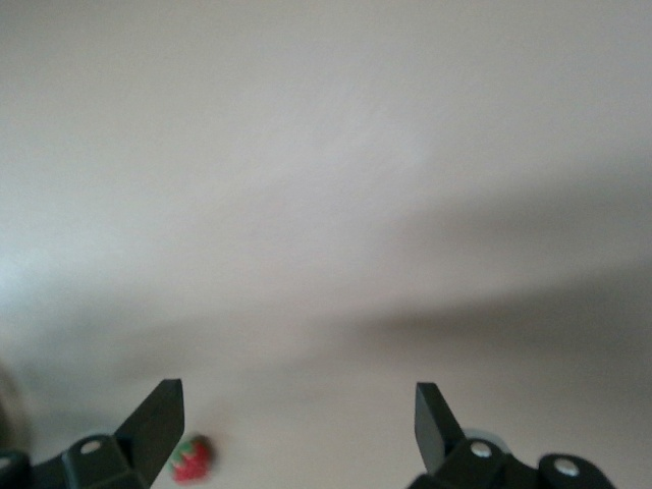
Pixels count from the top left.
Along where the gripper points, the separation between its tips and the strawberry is 15.1 centimetres.
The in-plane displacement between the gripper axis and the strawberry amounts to 10.3 centimetres to the left and 13.7 centimetres down.
